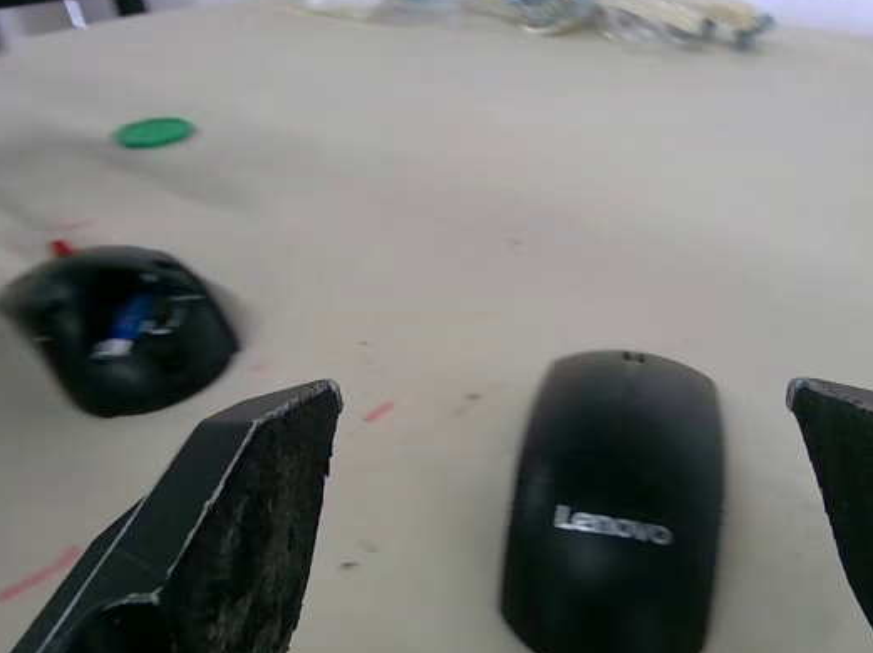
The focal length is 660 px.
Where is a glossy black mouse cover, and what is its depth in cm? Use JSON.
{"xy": [614, 528], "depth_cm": 16.1}
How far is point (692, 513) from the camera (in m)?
0.166
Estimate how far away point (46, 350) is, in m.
0.230
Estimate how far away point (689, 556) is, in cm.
15.9
